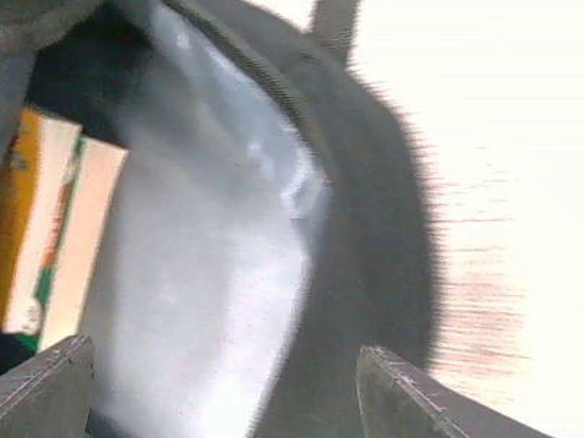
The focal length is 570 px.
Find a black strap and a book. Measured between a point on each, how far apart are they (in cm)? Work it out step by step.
Black strap: pixel (338, 18), depth ≈ 26.1 cm
Book: pixel (18, 227), depth ≈ 31.8 cm
Offset in the image plane ≈ 19.3 cm
Depth offset = 31.8 - 26.1 = 5.7 cm
Distance = √(offset in the image plane² + depth offset²) = √(19.3² + 5.7²) = 20.1 cm
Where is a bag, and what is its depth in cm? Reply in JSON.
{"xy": [265, 252], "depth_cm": 27.1}
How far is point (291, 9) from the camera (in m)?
0.277
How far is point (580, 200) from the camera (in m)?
0.200
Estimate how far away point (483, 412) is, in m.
0.098
